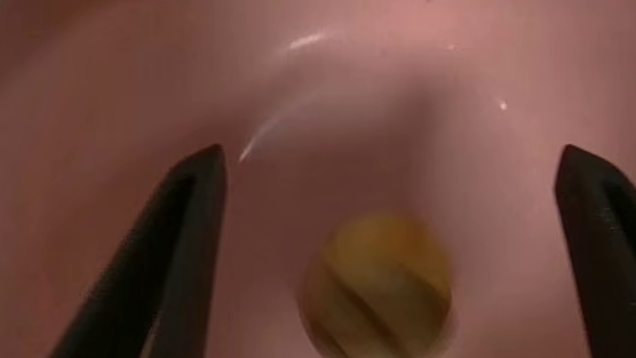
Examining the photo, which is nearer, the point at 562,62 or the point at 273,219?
the point at 562,62

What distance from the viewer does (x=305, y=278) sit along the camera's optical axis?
193 mm

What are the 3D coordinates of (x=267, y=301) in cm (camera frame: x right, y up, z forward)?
(-1.3, -3.2, 19.2)

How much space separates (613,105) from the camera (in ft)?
0.540

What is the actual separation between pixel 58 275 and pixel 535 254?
0.377 ft

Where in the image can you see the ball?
(376,297)

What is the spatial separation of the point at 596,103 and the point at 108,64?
0.358ft

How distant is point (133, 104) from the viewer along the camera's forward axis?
171 mm

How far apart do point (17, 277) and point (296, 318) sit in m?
0.072

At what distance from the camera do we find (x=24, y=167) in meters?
0.151

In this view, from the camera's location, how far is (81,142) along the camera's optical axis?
0.537 ft

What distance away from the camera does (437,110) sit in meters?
0.191

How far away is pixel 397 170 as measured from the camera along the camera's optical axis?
0.193 metres

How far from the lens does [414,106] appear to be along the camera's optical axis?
0.192 meters

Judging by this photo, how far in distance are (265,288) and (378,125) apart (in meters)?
0.051

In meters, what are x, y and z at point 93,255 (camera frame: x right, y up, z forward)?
(-0.051, -0.018, 0.169)
